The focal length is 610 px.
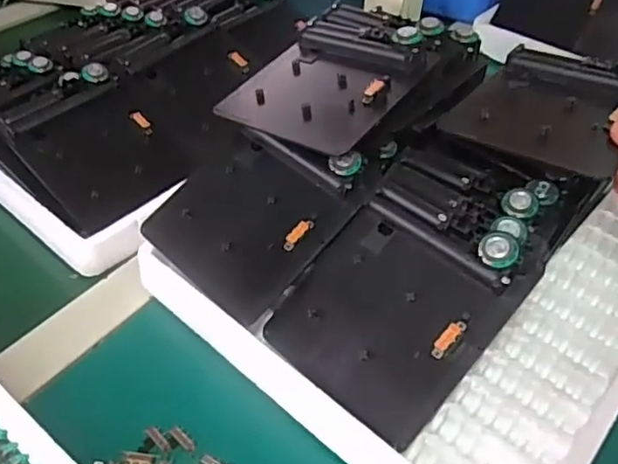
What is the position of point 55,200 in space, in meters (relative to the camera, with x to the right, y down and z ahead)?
(-0.187, -0.023, 0.435)

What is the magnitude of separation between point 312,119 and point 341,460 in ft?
0.70

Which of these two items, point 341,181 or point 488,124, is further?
point 488,124

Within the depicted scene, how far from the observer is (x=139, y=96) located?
19.67 inches

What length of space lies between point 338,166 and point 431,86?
11.3 centimetres

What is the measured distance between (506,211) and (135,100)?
0.30m

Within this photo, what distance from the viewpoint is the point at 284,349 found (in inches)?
14.67

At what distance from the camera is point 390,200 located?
0.38 metres

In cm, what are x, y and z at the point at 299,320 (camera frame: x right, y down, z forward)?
(-0.6, 5.4, 37.5)

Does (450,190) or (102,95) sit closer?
(450,190)

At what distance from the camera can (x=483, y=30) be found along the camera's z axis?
70.7 cm

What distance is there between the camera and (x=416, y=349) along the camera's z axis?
343 millimetres

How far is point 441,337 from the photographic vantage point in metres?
0.34

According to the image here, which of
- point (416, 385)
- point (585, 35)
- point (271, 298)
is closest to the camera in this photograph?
point (416, 385)

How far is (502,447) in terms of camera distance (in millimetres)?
344

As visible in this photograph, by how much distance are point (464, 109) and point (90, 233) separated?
28.2 centimetres

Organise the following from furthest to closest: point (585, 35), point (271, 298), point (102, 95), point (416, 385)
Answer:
1. point (585, 35)
2. point (102, 95)
3. point (271, 298)
4. point (416, 385)

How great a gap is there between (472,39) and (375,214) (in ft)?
0.63

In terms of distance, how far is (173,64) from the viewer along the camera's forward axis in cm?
52.3

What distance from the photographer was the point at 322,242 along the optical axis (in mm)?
386

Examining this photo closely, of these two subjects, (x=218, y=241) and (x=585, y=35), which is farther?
(x=585, y=35)

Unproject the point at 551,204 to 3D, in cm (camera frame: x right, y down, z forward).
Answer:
(15.3, -1.8, 39.9)

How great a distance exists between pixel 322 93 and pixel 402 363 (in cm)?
19.4
